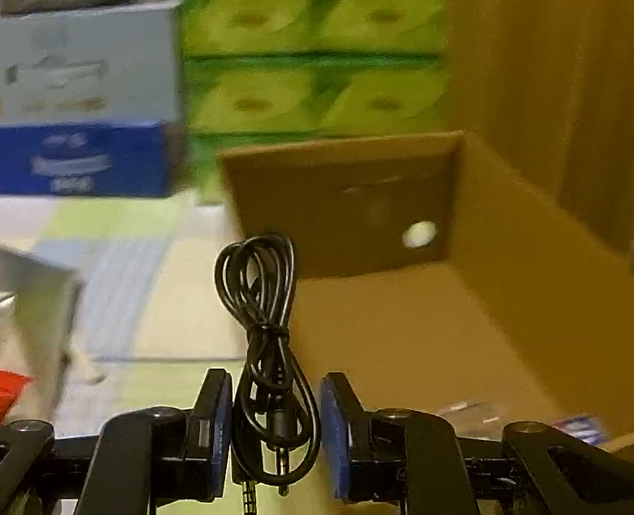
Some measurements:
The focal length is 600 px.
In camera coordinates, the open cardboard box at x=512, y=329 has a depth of 460 mm.
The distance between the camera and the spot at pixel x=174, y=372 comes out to 433 mm.
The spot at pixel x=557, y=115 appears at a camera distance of 846 mm.
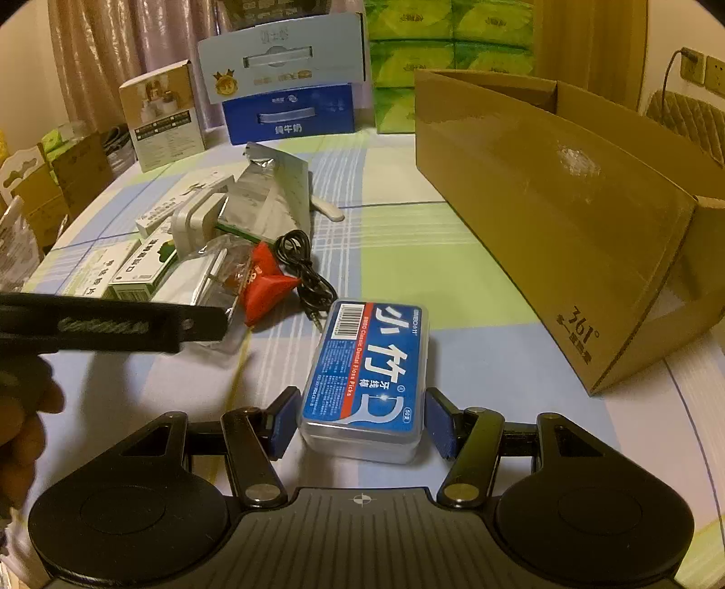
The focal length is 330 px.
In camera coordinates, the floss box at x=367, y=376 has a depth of 129 mm.
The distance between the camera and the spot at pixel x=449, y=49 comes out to 377 mm.
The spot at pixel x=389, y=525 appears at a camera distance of 50 mm.
